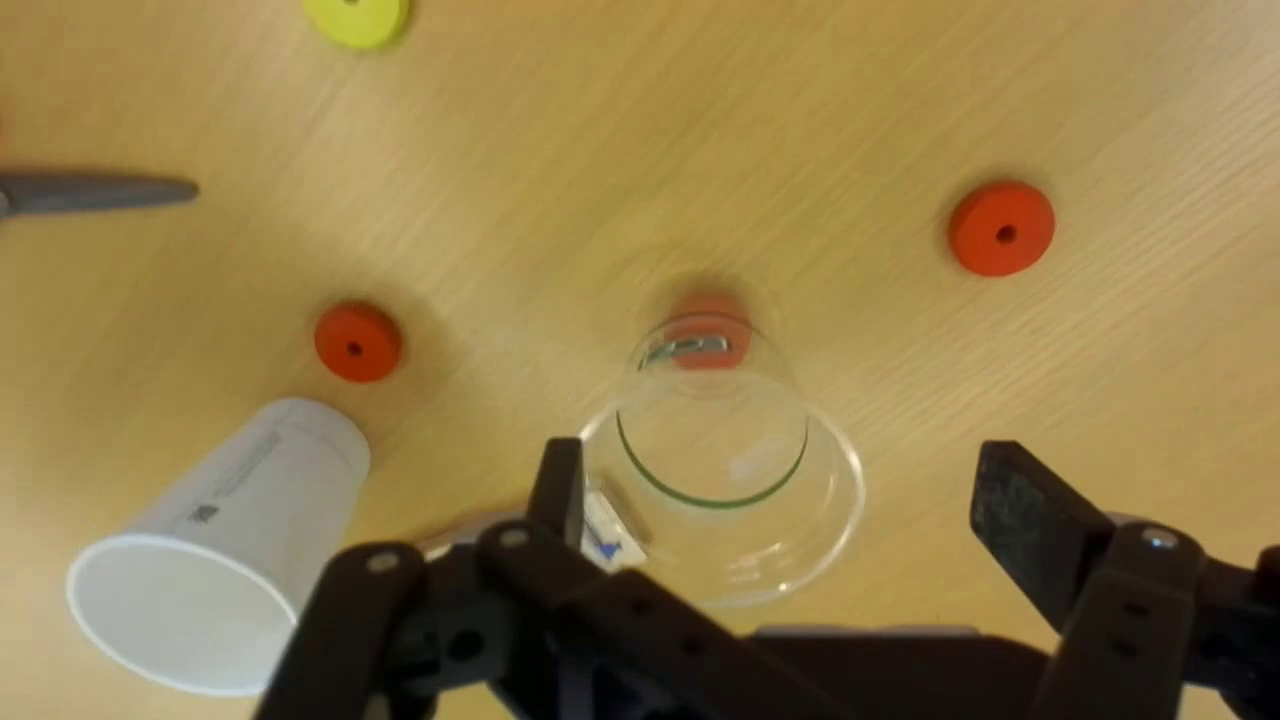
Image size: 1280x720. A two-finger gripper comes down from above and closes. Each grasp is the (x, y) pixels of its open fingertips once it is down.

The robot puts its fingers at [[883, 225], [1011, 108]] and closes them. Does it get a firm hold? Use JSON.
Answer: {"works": false, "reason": "misses"}

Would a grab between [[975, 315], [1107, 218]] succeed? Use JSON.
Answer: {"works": false, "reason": "misses"}

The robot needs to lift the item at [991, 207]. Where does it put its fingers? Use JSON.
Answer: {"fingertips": [[934, 275], [1064, 169]]}

